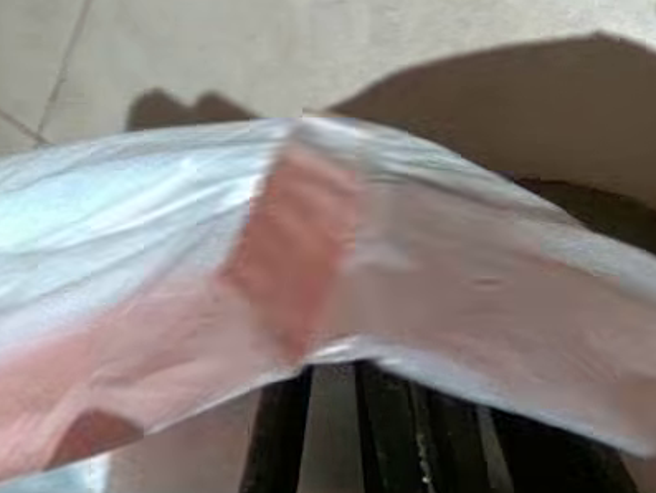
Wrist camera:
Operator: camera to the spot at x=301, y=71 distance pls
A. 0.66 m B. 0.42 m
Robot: B.
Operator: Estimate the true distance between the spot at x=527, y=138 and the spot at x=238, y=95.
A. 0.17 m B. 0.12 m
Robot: B.
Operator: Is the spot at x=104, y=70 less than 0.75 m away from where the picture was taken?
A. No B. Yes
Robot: B.
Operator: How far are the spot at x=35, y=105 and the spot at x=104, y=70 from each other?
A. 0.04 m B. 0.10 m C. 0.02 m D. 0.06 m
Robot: A.
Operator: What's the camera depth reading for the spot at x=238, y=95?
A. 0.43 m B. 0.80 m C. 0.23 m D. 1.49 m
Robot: A.
